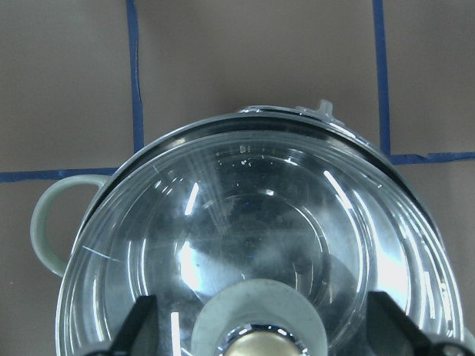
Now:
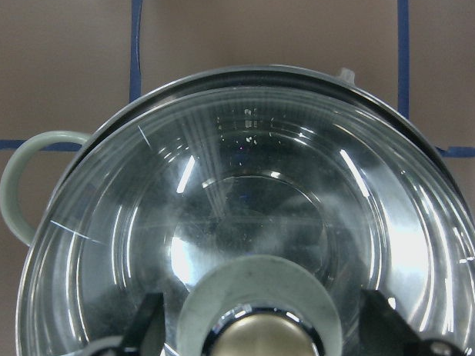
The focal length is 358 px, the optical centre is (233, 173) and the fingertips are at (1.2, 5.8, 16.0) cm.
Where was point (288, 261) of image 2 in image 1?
[280, 283]
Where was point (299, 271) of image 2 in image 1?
[288, 291]
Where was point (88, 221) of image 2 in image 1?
[110, 244]
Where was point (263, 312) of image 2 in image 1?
[260, 330]
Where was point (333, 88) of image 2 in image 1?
[312, 128]
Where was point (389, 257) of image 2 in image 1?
[375, 260]
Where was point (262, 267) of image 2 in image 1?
[258, 289]
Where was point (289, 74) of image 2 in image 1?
[274, 118]
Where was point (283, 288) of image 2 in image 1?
[276, 305]
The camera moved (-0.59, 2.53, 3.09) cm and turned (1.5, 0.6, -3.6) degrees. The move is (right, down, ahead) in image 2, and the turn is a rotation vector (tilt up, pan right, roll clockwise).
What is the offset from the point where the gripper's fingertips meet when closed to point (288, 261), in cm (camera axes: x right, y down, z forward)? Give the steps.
Same point in image 1: (280, 283)
Lens distortion: small
Without the rotation = (280, 283) rotated by (-1.5, -0.6, 3.6) degrees = (269, 296)
Shift in y = 296 − 261 = 35 px
Pixels from centre = 296 − 173 = 123 px
Depth = (focal length × move down − pixels from centre × move ahead) / shift = (358 × 2.53 − 123 × 3.09) / 35 = (905.74 − 380.07) / 35 = 525.67 / 35 = 15.0 cm
Right of the camera = (x − centre x) × depth / focal length = (288 − 233) × 15.0 / 358 = 2.3 cm
Down from the camera = (y − centre y) × depth / focal length = (261 − 173) × 15.0 / 358 = 3.7 cm
From the fingertips = (right, down, depth) − fingertips = (2.3, 3.7, 15.0) − (1.2, 5.8, 16.0) = (1.1, -2.1, -1.0) cm
Between the fingers? no
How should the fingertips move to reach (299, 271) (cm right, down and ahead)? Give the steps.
Same point in image 1: (288, 291)
Lens distortion: small
Without the rotation = (288, 291) rotated by (-1.5, -0.6, 3.6) degrees = (277, 304)
Shift in y = 304 − 271 = 33 px
Pixels from centre = 304 − 173 = 131 px
Depth = (focal length × move down − pixels from centre × move ahead) / shift = (358 × 2.53 − 131 × 3.09) / 33 = (905.74 − 404.79) / 33 = 500.95 / 33 = 15.2 cm
Right of the camera = (x − centre x) × depth / focal length = (299 − 233) × 15.2 / 358 = 2.8 cm
Down from the camera = (y − centre y) × depth / focal length = (271 − 173) × 15.2 / 358 = 4.2 cm
From the fingertips = (right, down, depth) − fingertips = (2.8, 4.2, 15.2) − (1.2, 5.8, 16.0) = (1.6, -1.6, -0.8) cm
Between the fingers? maybe
